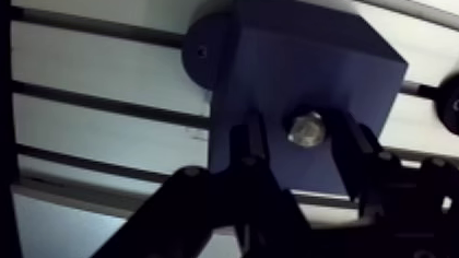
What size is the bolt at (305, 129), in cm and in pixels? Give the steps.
Actual size: about 1.5 cm
Endpoints: (290, 129), (325, 129)
Apparent size = 325 - 290 = 35 px
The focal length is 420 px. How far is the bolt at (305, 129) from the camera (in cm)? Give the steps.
Distance from the camera = focal length * actual size / apparent size = 420 * 1.5 / 35 = 18.0 cm
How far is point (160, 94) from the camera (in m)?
0.252
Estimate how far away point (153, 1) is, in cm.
22.6
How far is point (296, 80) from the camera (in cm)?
17.0
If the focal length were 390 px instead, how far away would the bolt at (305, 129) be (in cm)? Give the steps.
Distance from the camera = focal length * actual size / apparent size = 390 * 1.5 / 35 = 16.7 cm
